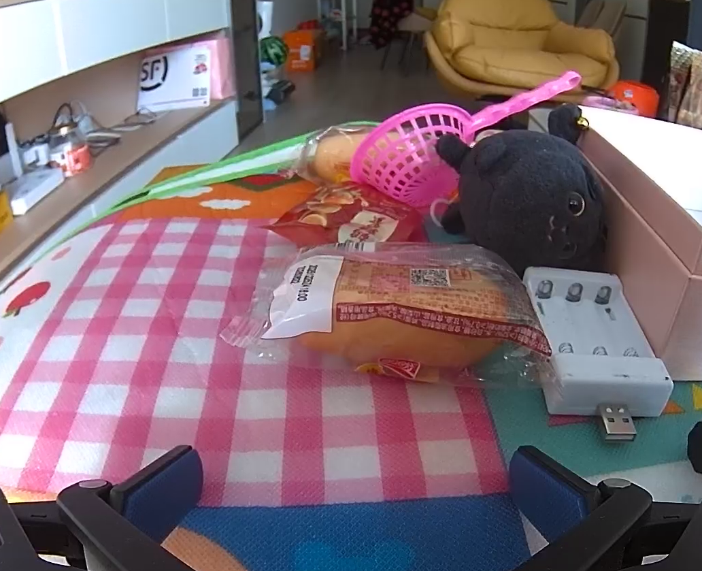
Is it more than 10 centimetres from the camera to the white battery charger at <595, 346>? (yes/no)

yes

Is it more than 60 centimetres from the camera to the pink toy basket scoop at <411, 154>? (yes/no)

no

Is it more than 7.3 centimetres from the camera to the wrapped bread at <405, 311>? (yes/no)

yes

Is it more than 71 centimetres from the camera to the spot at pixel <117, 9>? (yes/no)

yes

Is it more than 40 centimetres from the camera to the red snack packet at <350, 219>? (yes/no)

no

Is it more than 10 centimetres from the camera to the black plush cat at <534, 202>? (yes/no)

yes

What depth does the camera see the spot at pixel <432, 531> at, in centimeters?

about 13.2 centimetres

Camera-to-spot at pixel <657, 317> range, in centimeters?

about 17.8 centimetres

